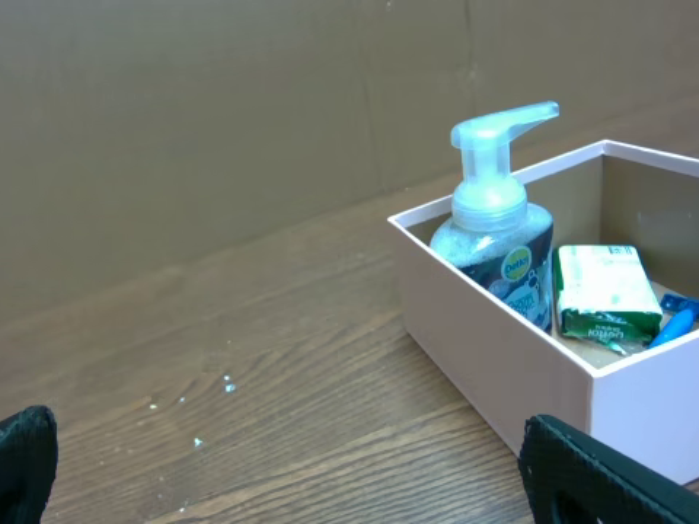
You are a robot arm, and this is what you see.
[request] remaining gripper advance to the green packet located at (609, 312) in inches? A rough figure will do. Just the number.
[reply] 8
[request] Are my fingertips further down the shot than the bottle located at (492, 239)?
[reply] yes
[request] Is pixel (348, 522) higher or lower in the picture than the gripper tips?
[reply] lower
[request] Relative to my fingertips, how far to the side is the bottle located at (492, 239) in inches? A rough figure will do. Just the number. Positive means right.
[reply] 5
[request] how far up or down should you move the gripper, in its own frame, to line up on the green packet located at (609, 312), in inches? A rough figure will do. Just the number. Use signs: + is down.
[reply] 4
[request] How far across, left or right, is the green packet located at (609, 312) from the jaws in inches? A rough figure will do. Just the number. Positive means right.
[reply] 8
